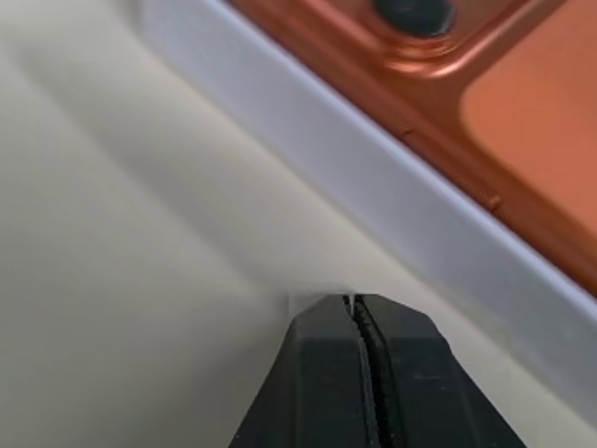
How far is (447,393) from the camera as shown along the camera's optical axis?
0.222 feet

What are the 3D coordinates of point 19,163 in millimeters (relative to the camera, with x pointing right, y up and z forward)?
(-44, 10, 107)

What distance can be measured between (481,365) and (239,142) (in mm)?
54

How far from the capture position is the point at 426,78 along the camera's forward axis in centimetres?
10.5

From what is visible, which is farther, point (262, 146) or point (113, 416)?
point (262, 146)

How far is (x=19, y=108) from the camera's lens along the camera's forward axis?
0.11 metres

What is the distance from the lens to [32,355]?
0.300ft

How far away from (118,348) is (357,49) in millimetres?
57

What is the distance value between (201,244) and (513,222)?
0.152ft

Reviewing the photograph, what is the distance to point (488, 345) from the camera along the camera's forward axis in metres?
0.11

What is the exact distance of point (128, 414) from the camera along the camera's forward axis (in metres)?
0.09

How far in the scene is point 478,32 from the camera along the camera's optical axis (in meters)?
0.11

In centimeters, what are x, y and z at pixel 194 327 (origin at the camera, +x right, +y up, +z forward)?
(-1.5, -1.5, 9.8)

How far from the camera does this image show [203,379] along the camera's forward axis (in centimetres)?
9.4

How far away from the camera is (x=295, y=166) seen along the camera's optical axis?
0.381 feet

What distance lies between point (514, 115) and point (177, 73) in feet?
0.19

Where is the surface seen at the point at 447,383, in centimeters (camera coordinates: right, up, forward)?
(1.5, -1.6, 6.9)

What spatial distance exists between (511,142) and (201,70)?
53mm

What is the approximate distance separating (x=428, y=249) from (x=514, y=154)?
19 mm
